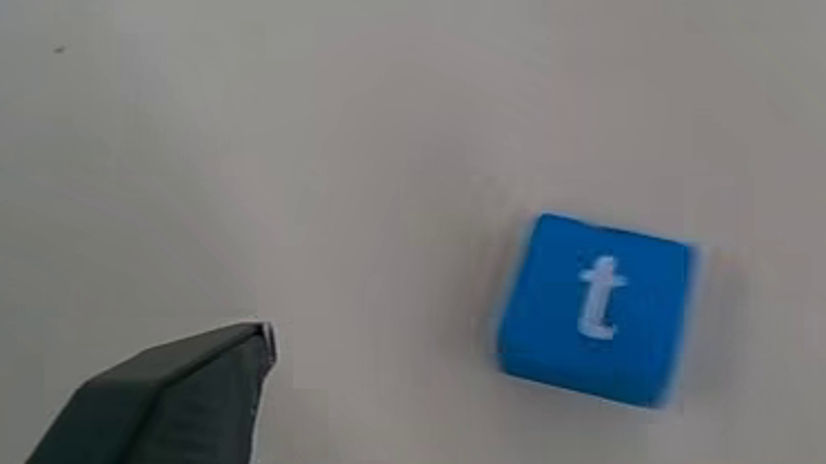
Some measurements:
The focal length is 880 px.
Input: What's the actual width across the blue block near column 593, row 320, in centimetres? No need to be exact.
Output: 3 cm
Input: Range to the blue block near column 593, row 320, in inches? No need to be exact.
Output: 6 in
